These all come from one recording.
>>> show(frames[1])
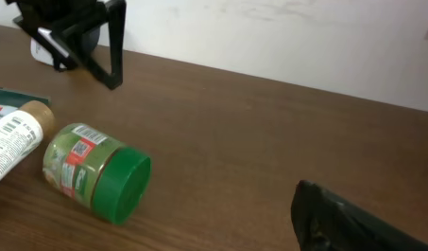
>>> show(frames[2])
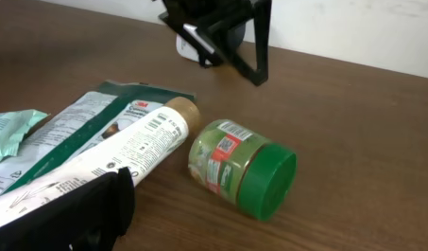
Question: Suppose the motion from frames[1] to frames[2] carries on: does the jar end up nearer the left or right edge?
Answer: Right

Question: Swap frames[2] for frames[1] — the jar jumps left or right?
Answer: Left

